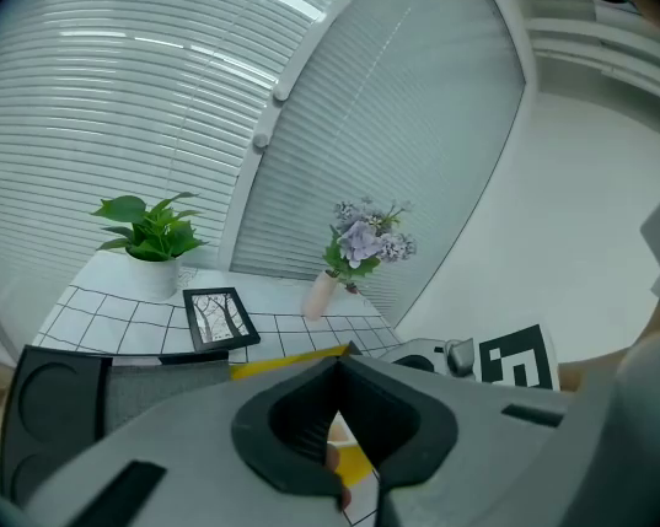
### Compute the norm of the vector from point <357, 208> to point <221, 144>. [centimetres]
32.9 centimeters.

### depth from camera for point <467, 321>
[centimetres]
87.6 centimeters.

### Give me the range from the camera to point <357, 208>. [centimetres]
31.9 centimeters.

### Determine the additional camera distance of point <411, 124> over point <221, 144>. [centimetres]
15.4 centimeters.

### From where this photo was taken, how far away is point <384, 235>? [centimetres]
27.3 centimeters.

